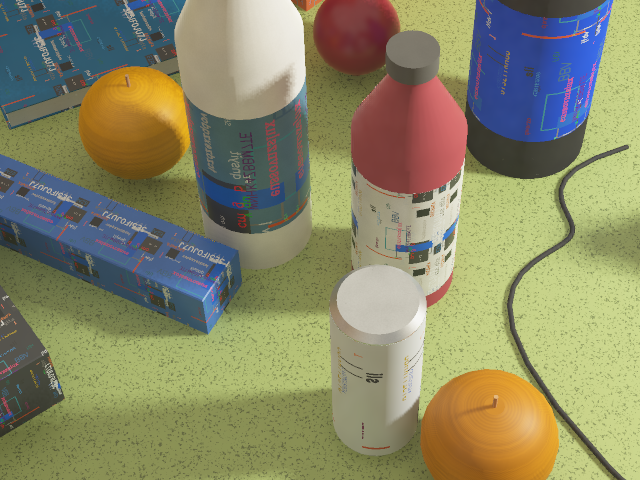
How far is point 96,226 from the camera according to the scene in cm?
84.0

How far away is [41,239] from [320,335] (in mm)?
198

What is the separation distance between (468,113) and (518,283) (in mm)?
135

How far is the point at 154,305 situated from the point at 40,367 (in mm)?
99

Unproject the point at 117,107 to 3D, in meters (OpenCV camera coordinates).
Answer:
(-0.138, -0.091, 0.861)

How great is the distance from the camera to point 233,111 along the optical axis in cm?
74.0

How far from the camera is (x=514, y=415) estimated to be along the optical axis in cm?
70.8

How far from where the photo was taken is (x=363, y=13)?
3.034ft

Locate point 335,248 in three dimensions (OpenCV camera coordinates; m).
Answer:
(0.011, 0.006, 0.874)

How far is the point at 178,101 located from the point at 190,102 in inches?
4.91

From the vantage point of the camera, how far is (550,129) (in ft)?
2.845

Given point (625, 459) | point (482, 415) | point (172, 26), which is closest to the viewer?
point (482, 415)

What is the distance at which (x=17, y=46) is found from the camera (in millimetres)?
978

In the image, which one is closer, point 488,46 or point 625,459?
point 625,459

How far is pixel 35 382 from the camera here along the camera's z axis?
0.773 metres

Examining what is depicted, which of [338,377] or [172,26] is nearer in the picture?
[338,377]

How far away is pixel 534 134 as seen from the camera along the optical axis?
34.25 inches

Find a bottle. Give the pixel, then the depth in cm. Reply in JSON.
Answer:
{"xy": [408, 168], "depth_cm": 72.4}
